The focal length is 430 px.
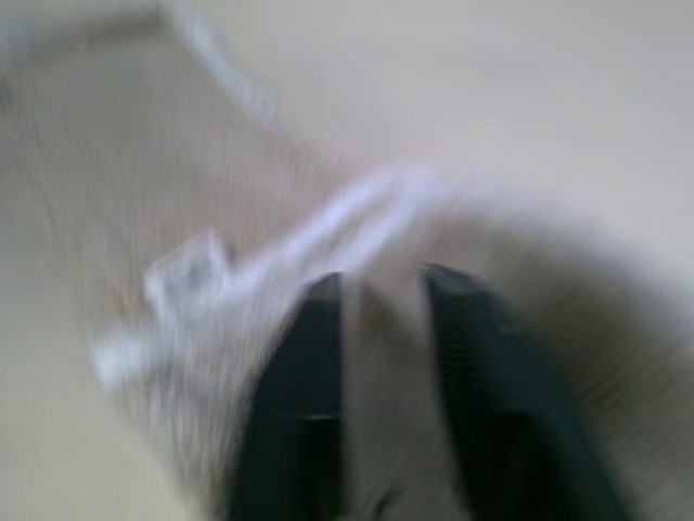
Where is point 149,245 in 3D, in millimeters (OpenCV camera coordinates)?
(-57, -4, 126)

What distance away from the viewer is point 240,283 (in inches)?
4.37

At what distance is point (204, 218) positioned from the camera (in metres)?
0.13

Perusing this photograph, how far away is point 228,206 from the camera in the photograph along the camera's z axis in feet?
0.45

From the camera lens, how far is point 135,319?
109mm

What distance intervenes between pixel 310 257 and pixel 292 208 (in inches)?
0.72

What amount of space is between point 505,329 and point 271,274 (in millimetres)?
63

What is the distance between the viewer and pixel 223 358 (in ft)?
0.32

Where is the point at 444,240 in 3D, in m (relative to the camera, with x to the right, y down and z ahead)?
(0.027, -0.005, 0.114)

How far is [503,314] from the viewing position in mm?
74

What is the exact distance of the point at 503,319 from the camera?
7.2 cm

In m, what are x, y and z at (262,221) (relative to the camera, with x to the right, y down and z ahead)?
(-0.022, -0.011, 0.123)

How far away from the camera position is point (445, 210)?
0.393 ft

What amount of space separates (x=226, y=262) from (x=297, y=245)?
0.02 metres

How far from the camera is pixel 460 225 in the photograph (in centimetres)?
11.5

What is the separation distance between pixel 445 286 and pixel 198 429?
5.8 cm

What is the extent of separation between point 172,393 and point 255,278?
1.34 inches
